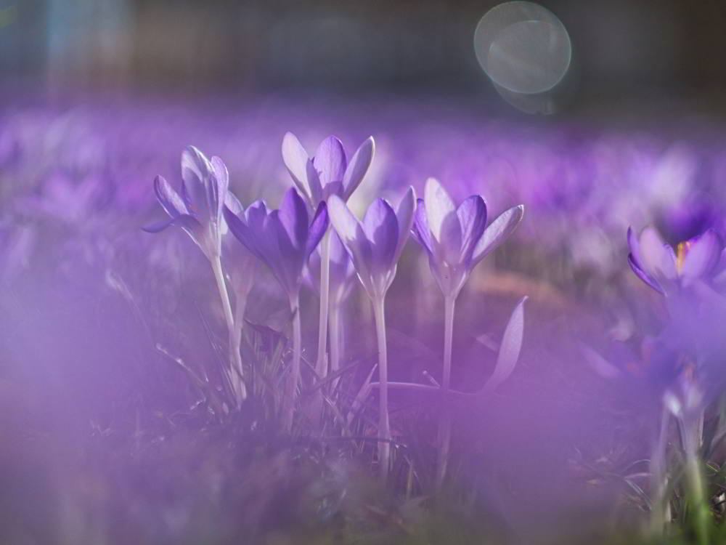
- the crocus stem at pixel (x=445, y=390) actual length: 6.4 cm
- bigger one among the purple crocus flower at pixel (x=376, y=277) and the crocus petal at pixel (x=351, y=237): the purple crocus flower
